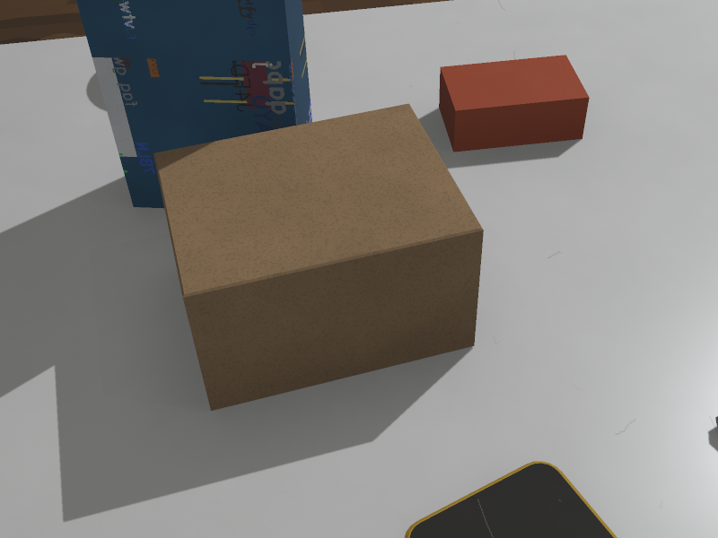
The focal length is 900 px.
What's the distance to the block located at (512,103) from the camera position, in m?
From the viewpoint of this photo, the block located at (512,103) is 0.481 metres away.

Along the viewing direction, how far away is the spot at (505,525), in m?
The spot at (505,525) sits 0.324 metres from the camera.

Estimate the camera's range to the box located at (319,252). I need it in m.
Measured from the camera, the box located at (319,252) is 0.341 metres away.

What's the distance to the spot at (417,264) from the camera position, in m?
As far as I can tell, the spot at (417,264) is 0.350 metres from the camera.

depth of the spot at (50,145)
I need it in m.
The depth of the spot at (50,145) is 0.515 metres.

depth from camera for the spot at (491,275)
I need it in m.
From the lens, the spot at (491,275) is about 0.427 metres away.

